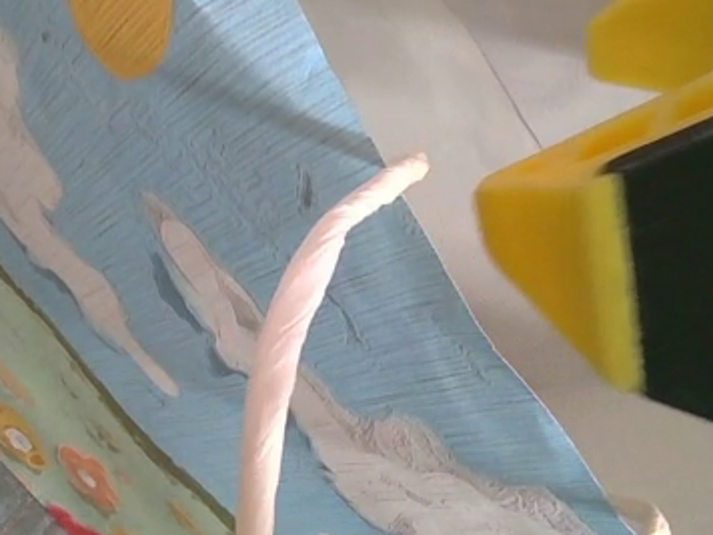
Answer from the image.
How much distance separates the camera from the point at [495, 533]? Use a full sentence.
The point at [495, 533] appears at a camera distance of 16.1cm.
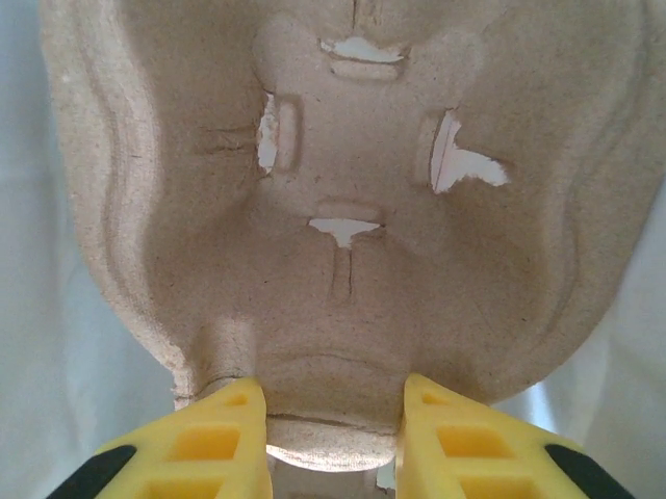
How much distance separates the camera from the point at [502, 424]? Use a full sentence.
The point at [502, 424] appears at a camera distance of 6.9cm.
